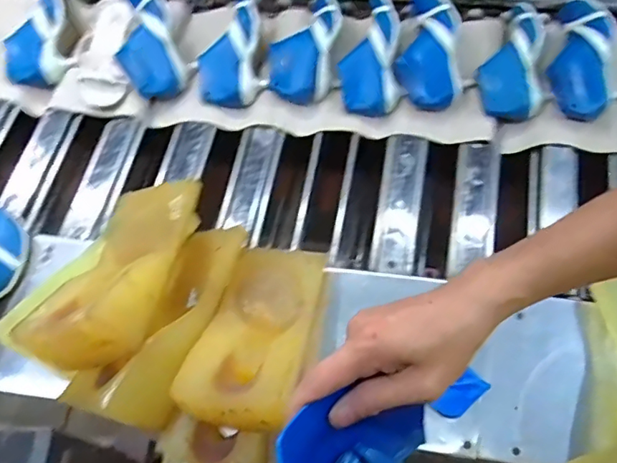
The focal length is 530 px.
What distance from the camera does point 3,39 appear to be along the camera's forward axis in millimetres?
1095

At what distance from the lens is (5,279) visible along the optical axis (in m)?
0.82

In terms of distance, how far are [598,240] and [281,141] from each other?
666 mm

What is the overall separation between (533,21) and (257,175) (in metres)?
0.54

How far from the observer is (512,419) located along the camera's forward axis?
2.157 ft

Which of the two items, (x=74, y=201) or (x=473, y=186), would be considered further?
(x=74, y=201)

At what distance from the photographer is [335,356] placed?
1.081 ft

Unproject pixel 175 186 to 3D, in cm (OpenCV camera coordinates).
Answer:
(-18.5, -6.0, 77.8)

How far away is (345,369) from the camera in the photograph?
328 millimetres

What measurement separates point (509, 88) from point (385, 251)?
1.162ft

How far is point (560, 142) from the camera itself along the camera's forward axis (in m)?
0.89

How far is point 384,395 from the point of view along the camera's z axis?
13.04 inches

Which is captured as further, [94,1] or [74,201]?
[94,1]

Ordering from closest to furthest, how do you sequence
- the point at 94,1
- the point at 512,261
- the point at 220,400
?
the point at 512,261 < the point at 220,400 < the point at 94,1

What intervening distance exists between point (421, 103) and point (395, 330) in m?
0.70

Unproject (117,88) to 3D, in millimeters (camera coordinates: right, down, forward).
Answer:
(-342, -255, 1033)

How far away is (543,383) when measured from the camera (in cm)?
68.4

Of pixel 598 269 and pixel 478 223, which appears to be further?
pixel 478 223

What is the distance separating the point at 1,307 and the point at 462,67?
2.742 ft

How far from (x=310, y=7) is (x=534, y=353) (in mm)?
768

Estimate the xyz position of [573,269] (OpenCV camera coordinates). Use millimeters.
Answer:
(190, 27, 363)

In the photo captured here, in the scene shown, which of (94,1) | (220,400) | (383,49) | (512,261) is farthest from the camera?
(94,1)

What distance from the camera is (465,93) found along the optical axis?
0.94 metres
